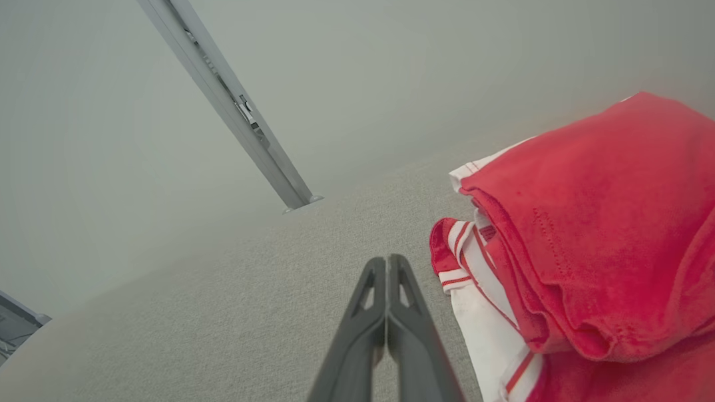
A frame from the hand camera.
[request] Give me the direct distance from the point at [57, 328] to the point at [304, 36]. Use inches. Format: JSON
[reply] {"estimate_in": 26.9}
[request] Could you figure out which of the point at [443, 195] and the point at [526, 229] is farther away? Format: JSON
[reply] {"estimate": "point at [443, 195]"}
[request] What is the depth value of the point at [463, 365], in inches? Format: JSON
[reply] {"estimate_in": 7.6}
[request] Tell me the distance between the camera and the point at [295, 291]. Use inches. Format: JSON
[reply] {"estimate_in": 12.7}
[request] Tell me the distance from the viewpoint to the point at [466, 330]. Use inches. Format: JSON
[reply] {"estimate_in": 8.0}
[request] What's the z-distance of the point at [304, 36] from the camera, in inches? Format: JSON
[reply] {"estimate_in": 25.4}
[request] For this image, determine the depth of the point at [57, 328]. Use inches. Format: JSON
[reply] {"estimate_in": 22.6}
